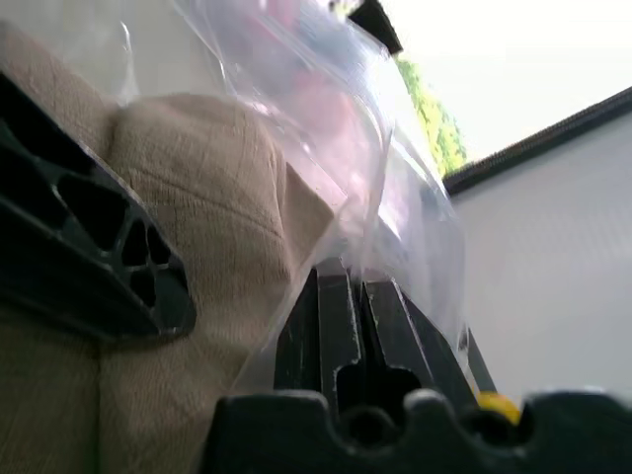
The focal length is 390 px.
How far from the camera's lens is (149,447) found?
0.077m

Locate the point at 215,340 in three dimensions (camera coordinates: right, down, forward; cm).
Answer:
(-2.4, 2.6, 9.9)

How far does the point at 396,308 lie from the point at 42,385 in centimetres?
7.4

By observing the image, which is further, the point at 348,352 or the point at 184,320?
the point at 184,320

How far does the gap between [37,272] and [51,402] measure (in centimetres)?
2.8

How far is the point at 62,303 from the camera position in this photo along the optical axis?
0.078 meters

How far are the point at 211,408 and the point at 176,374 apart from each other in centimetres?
1.1

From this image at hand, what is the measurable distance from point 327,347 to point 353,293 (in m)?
0.021

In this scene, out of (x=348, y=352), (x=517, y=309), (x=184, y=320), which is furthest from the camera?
(x=517, y=309)

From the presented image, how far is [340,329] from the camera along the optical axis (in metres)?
0.068

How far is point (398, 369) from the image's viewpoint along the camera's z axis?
0.062 meters

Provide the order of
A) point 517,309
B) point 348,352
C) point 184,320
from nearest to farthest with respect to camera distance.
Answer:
point 348,352 → point 184,320 → point 517,309

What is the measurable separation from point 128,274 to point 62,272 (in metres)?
0.013

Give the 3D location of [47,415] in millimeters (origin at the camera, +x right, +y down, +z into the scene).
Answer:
(-53, 36, 77)

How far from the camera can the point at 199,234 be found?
103 millimetres

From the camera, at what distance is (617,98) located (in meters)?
0.608

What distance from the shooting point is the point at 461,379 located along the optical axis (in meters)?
0.061

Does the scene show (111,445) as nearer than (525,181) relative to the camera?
Yes

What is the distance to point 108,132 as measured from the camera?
0.355ft

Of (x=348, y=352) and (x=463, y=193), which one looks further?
(x=463, y=193)

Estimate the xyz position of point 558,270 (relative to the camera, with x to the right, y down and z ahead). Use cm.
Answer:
(37.2, 5.1, 58.3)

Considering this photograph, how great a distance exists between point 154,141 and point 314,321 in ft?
0.223

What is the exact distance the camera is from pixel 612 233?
564mm
